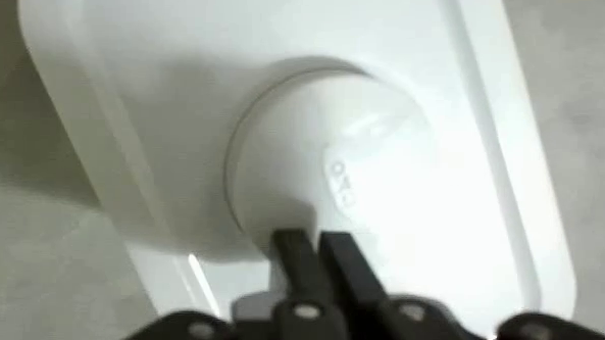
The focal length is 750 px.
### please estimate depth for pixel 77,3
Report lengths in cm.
16.8 cm

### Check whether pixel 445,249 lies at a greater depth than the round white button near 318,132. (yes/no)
yes

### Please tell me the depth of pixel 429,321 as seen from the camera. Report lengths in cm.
12.8 cm

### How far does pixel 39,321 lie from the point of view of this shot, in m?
0.345 m

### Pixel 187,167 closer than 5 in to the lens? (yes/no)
no

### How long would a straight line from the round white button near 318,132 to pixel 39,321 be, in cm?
22.8 cm

